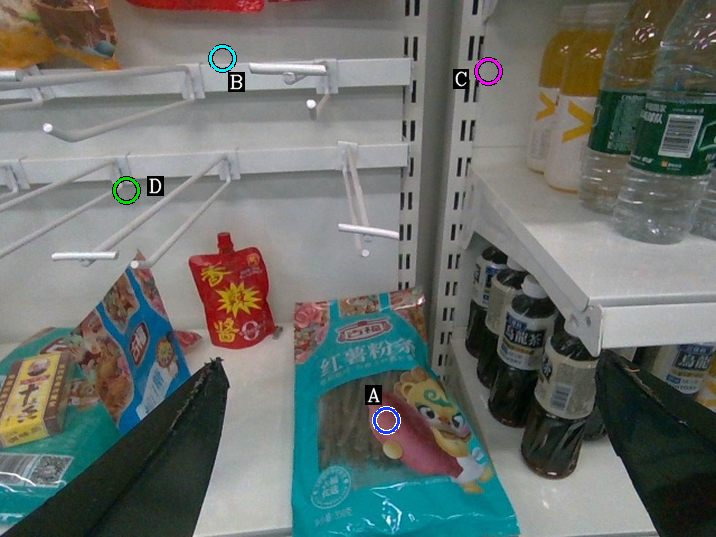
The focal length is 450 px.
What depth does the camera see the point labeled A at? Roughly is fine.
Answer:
47 centimetres.
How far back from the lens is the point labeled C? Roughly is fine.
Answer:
56 centimetres.
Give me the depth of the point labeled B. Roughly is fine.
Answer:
52 centimetres.
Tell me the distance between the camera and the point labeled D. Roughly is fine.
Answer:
58 centimetres.
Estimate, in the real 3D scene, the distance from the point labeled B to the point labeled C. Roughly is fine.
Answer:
32 centimetres.
